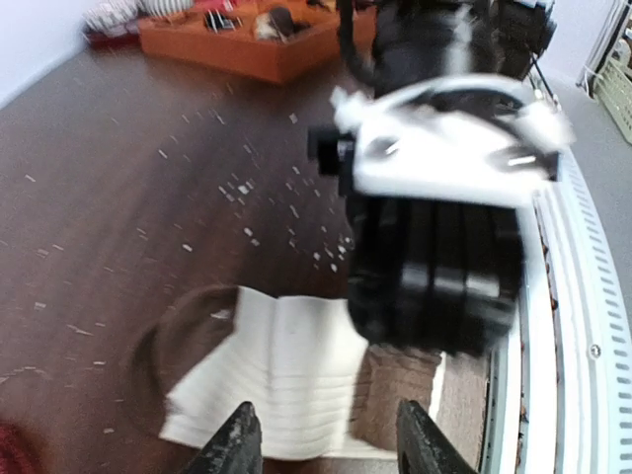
Operator: At what distance from the camera does the spot at pixel [570, 412] appear?
Robot: 15.0 cm
Operator: I'd like the distance from the camera to the spot at pixel [311, 176].
Robot: 25.2 cm
Operator: Find how much deeper the spot at pixel [141, 125] is than the spot at pixel [451, 14] in this image.
Robot: 18.1 cm
